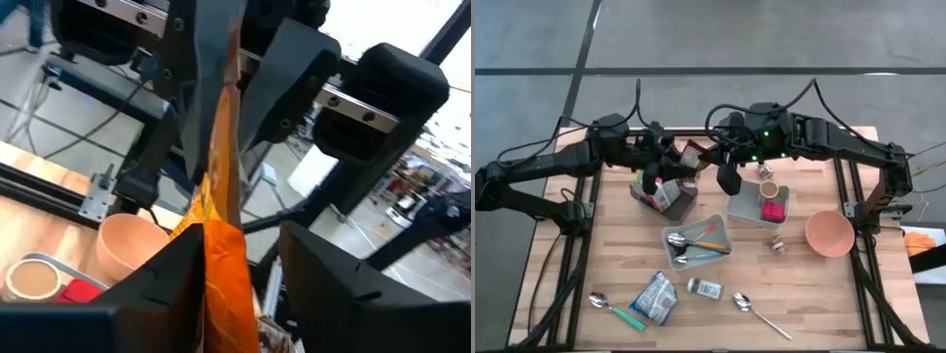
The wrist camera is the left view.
How far does the packet at [222, 256] sit to either side of the jaws in m? Answer: Left by 0.008 meters
Checking: how far is the packet at [222, 256] from my camera right now in m? Answer: 0.085 meters
